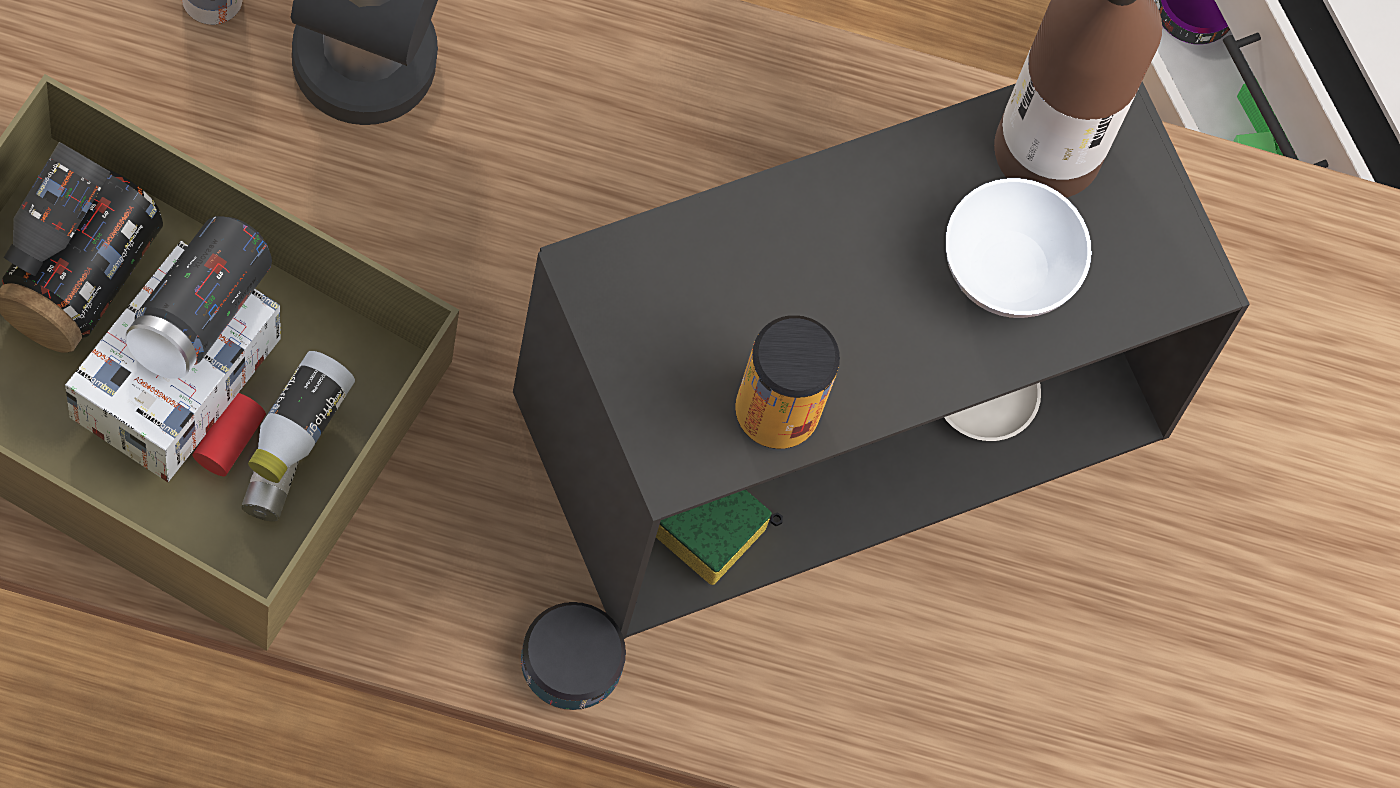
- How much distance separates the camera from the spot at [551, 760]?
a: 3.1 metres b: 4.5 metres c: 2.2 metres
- b
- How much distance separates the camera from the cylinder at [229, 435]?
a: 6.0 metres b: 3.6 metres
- b
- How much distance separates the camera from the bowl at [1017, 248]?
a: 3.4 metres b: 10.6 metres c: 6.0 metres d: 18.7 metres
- a
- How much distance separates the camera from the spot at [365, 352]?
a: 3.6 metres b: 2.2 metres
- a
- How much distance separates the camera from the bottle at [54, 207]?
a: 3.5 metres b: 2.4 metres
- a
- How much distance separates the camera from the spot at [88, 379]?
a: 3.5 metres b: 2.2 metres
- a
